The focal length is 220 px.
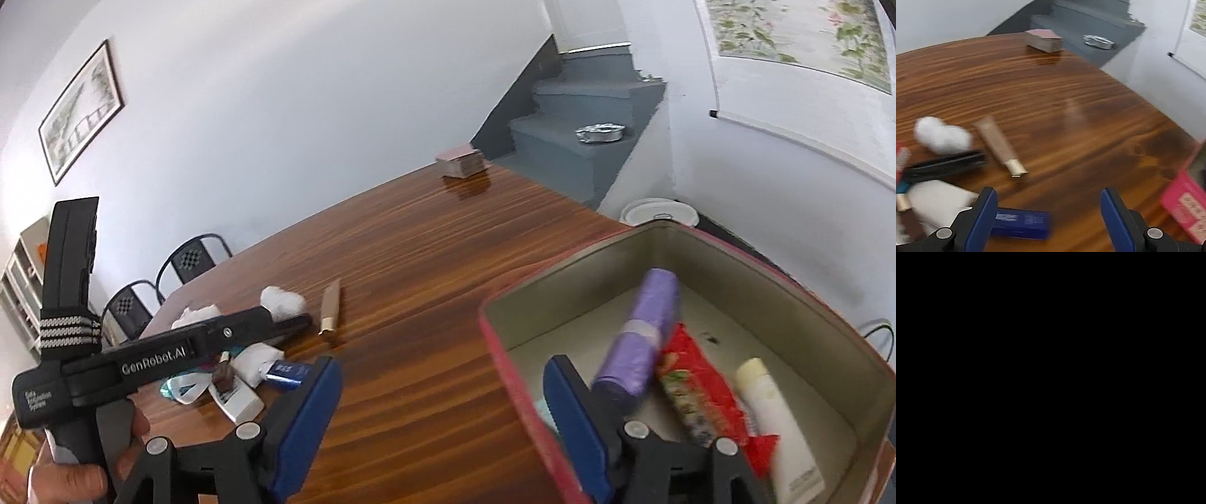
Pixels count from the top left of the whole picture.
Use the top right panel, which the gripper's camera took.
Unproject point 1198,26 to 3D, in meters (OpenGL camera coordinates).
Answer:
(0.841, 0.578, -0.919)

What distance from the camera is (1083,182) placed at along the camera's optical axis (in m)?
0.259

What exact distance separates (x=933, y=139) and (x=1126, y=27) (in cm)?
136.1

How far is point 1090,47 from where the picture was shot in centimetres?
127.0

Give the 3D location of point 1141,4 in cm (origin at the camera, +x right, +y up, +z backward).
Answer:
(63.6, 86.8, -125.3)

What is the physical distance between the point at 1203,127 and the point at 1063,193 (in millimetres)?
1214

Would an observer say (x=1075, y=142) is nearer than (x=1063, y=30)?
Yes

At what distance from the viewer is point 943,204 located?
18.9 cm

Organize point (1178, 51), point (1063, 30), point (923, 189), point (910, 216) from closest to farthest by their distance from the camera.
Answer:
point (910, 216) < point (923, 189) < point (1178, 51) < point (1063, 30)

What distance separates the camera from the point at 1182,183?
0.210 m

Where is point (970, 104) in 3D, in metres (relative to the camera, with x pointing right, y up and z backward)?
(-0.140, 0.039, -0.357)

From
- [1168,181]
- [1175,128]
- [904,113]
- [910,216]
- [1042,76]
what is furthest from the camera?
[1042,76]

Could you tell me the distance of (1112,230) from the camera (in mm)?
90

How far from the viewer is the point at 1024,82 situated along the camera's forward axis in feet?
1.440

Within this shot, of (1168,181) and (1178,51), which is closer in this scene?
(1168,181)

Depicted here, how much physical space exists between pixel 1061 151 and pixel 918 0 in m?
1.730

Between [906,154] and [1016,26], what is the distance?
1884 mm

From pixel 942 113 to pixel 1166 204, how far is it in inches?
14.43

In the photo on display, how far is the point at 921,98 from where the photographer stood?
35.7cm

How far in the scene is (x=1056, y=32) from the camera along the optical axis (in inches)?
60.87

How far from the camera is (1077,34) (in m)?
1.457

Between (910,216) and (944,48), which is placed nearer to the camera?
(910,216)

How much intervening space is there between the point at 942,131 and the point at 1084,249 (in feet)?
0.706
